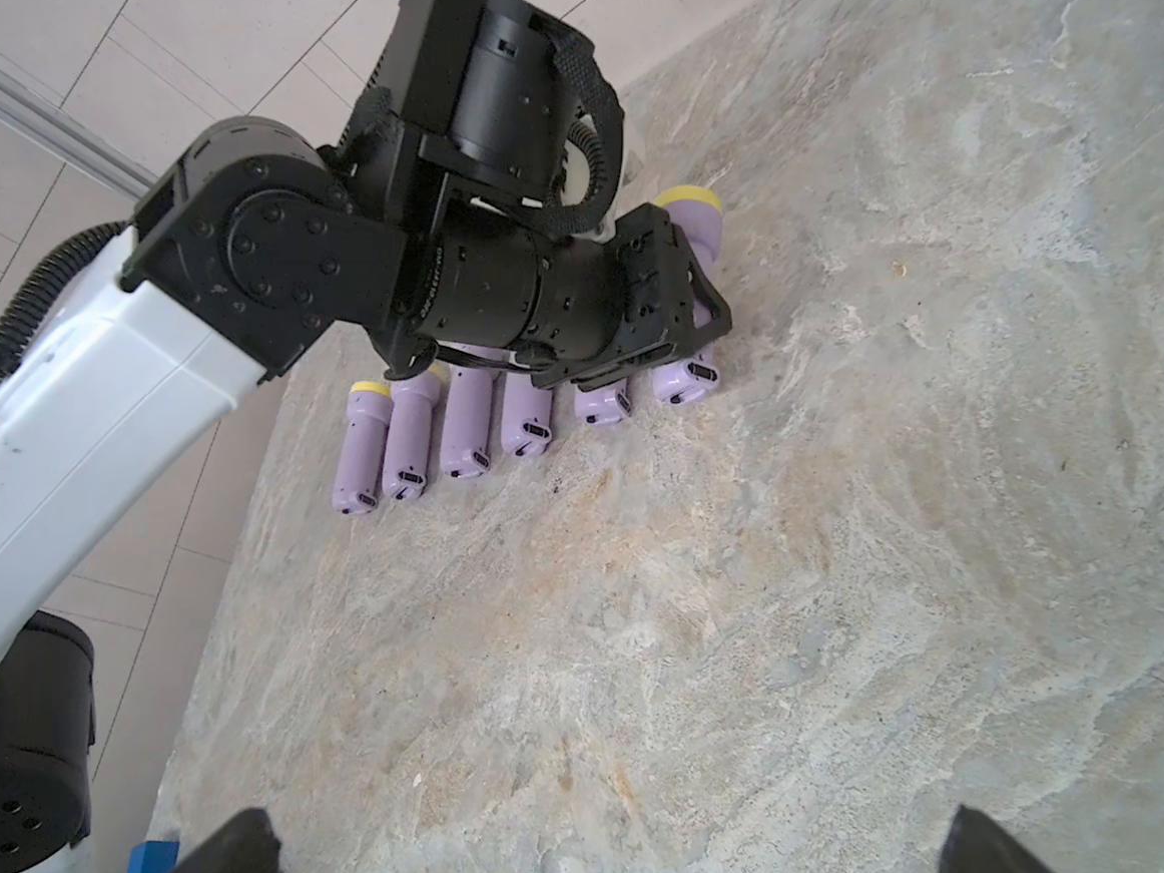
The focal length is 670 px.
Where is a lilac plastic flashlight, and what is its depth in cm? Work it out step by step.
Location: (359, 470)
Edges: (352, 513), (371, 381)
Span in the image = √((371 − 352)² + (513 − 381)²) = 133 px
True span ≈ 12.0 cm
Distance from the camera = focal length × true span / span in the image = 670 × 12.0 / 133 = 60.5 cm
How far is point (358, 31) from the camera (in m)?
0.650
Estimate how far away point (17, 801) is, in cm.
26.8
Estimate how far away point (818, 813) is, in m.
0.313
